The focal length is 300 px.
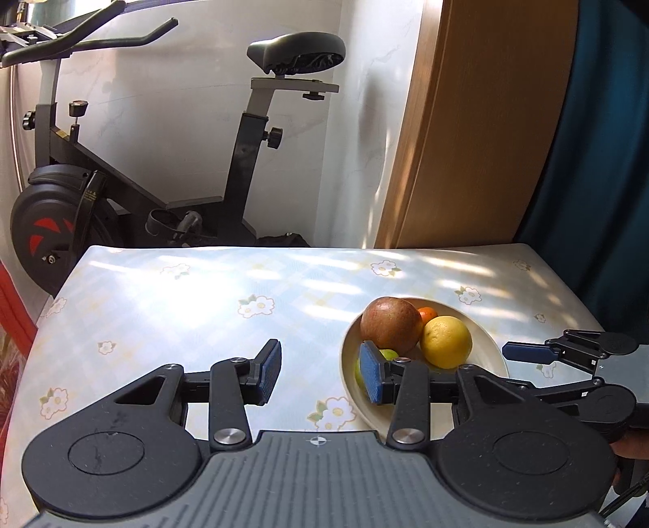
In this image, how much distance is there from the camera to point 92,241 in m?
0.66

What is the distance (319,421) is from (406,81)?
508 millimetres

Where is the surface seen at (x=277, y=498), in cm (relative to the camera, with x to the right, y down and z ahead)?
(-0.8, 4.0, 4.3)

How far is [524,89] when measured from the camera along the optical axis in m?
0.35

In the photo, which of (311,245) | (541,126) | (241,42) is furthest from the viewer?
(311,245)

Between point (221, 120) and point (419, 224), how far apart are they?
71.2cm

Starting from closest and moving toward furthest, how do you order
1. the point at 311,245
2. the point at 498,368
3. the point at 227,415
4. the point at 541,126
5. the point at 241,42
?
the point at 227,415 → the point at 498,368 → the point at 541,126 → the point at 241,42 → the point at 311,245

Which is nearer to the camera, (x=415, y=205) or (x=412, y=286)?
(x=412, y=286)

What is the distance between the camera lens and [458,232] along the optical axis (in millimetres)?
536

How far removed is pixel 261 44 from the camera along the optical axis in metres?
0.49

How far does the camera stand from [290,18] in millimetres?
661

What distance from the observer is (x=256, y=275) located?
15.95 inches

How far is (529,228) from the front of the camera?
1.847 ft

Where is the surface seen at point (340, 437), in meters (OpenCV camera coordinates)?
(0.004, 0.036, 0.061)

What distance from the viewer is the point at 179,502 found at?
38mm

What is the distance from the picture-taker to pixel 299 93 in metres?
0.84

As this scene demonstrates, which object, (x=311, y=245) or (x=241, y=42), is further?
(x=311, y=245)

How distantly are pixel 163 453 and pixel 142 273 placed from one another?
40.0 centimetres

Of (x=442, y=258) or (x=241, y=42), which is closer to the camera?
(x=442, y=258)

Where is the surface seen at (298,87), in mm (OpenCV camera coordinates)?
(-52, -421, 587)

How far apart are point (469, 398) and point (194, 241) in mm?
587

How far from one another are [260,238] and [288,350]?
87.5 cm

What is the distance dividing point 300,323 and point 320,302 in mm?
43
